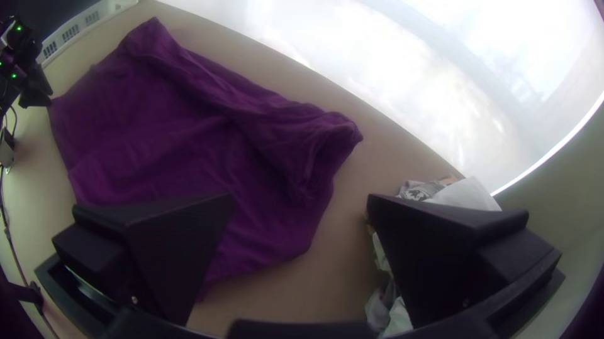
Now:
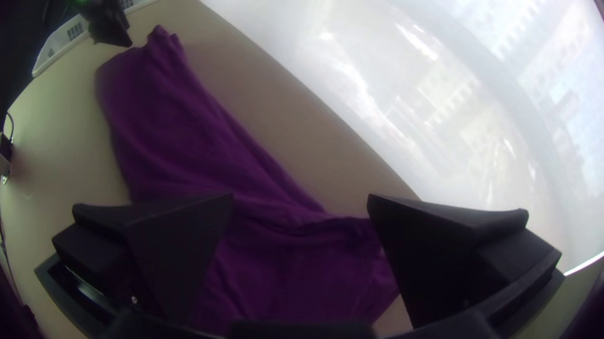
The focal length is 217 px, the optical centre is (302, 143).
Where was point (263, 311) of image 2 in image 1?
[253, 161]
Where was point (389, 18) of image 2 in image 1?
out of view
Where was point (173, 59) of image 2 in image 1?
[164, 35]
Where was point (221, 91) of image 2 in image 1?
[201, 50]
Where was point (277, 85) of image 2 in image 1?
[238, 43]
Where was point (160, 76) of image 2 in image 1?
[158, 44]
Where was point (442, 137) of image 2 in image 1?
[370, 67]
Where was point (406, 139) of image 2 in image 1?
[344, 77]
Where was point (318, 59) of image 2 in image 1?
[263, 34]
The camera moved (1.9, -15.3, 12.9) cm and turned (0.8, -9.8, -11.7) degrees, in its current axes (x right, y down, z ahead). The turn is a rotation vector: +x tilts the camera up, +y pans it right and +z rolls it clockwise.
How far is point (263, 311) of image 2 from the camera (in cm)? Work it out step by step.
Same point in image 1: (253, 161)
Lens distortion: too large to triangulate
Estimated depth ≈ 16.9 cm
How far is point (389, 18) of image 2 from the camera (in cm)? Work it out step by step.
Same point in image 1: out of view, so can't triangulate
Estimated depth ≈ 39.4 cm
